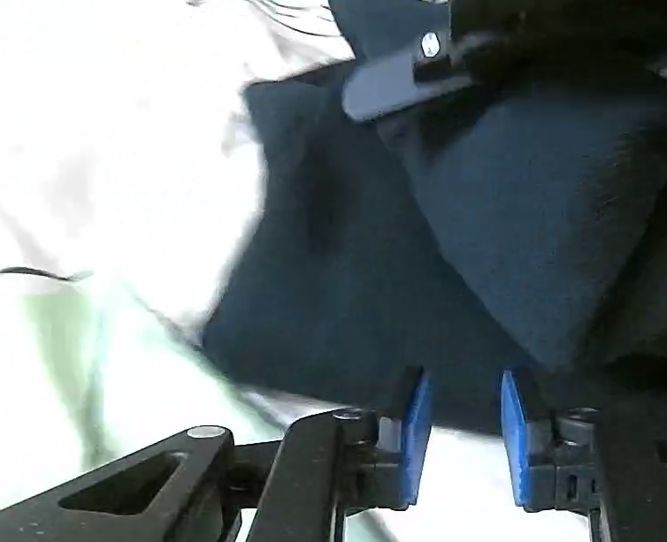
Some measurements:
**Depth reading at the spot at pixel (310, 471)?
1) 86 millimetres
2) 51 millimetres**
1

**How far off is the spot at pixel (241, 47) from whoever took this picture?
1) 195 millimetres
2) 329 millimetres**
2

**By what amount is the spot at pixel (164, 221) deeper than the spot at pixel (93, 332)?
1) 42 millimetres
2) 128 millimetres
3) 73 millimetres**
1

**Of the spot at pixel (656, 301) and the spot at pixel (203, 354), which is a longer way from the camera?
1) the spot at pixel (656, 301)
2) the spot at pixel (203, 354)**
2

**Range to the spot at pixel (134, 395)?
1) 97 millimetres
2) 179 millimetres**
2

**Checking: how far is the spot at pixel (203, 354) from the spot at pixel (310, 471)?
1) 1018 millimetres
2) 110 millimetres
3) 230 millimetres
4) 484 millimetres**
2

